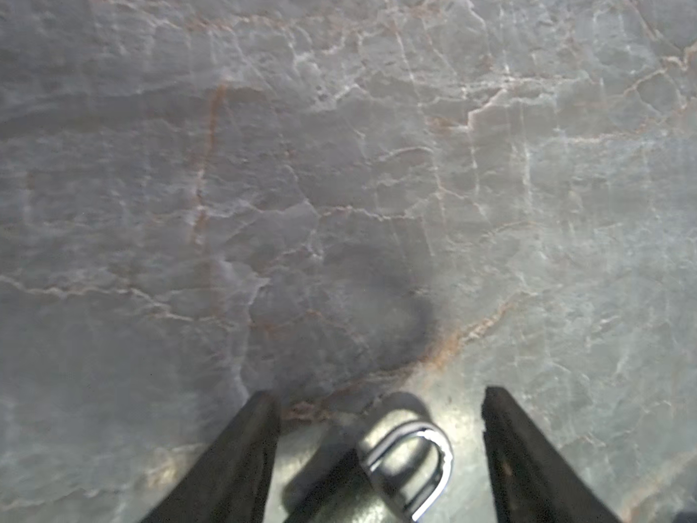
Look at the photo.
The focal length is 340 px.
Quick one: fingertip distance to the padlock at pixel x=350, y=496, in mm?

The Euclidean distance from the gripper fingertips to the padlock at pixel x=350, y=496 is 25 millimetres.

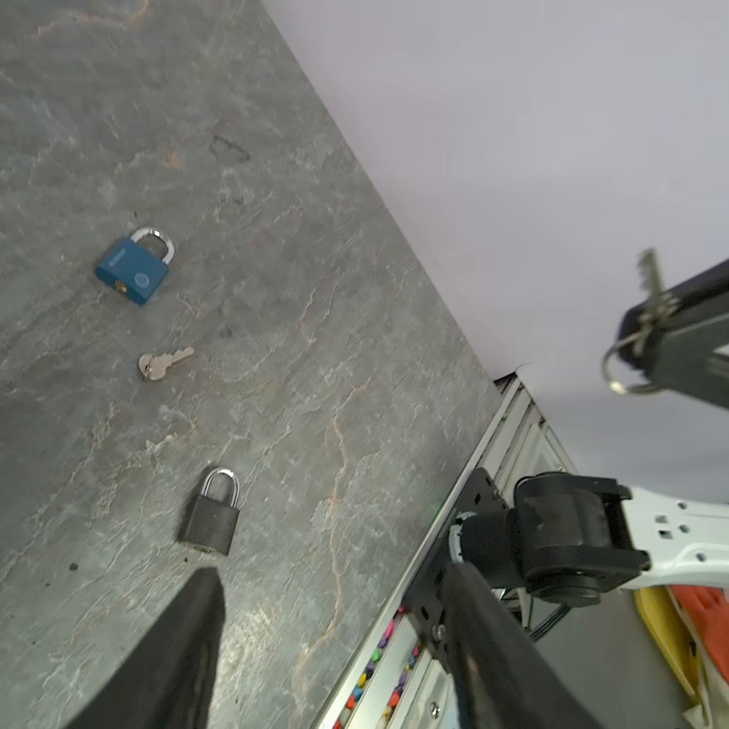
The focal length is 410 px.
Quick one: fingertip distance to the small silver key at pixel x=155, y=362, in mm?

The Euclidean distance from the gripper fingertips to the small silver key at pixel x=155, y=362 is 235 millimetres.

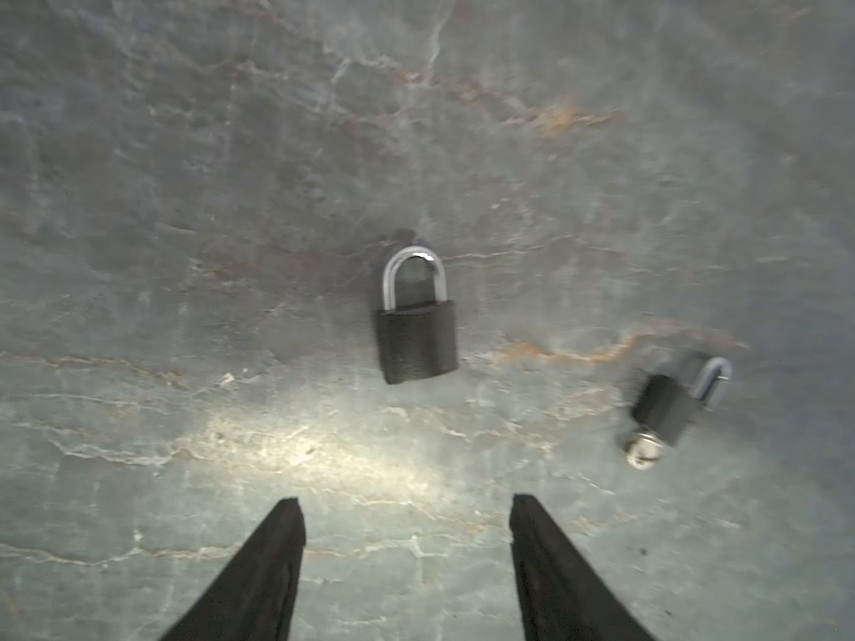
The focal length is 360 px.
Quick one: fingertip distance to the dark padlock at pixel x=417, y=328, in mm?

The Euclidean distance from the gripper fingertips to the dark padlock at pixel x=417, y=328 is 69 millimetres.

